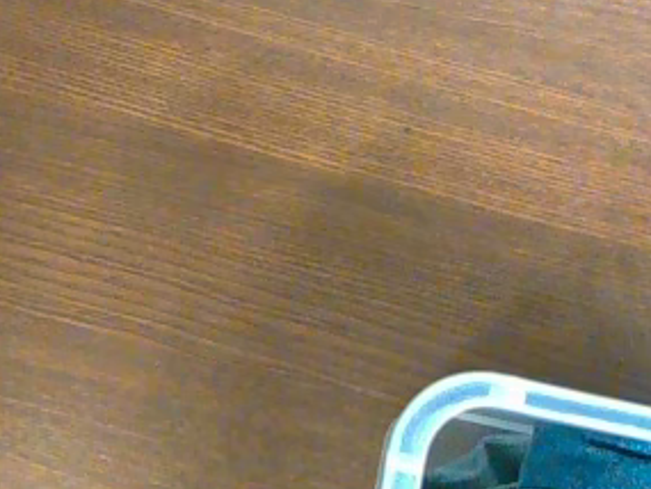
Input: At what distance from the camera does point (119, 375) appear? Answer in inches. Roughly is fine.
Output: 14
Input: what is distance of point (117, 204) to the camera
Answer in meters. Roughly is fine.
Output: 0.37
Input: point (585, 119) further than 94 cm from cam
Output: no
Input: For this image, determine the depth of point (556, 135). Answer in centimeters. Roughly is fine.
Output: 38
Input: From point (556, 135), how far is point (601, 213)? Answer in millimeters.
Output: 43
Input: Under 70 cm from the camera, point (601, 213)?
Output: yes
